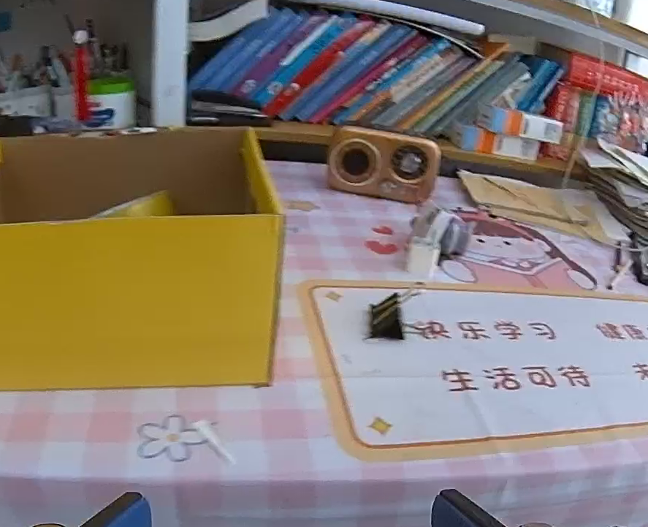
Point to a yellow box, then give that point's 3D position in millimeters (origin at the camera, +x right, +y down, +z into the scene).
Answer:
(88,295), at (-133, 15, 288)

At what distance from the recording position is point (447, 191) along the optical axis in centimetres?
77.8

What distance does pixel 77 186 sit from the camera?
45.9cm

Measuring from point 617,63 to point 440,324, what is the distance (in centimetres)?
101.1

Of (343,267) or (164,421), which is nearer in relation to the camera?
(164,421)

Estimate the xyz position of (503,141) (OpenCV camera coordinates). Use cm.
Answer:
(29.9, -21.3, 86.9)

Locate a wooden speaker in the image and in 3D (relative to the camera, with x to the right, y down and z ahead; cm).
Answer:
(383,164), at (7.5, -12.5, 67.4)

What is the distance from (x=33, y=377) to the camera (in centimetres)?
30.5

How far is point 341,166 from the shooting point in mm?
683

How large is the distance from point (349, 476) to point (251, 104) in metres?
0.669

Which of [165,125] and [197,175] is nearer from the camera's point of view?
[197,175]

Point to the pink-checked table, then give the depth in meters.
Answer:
[0, 485], 0.251 meters

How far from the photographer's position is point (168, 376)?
32.7 cm

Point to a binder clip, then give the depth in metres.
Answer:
(387, 319), 0.418 metres

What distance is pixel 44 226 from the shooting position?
10.37 inches

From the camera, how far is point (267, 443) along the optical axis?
30.1 cm

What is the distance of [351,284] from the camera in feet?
1.589

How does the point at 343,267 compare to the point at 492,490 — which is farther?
the point at 343,267

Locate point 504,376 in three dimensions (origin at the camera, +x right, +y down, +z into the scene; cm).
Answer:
(13.7, 8.1, 39.1)

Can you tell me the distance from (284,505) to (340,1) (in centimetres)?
72.5

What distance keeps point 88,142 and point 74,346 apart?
222mm
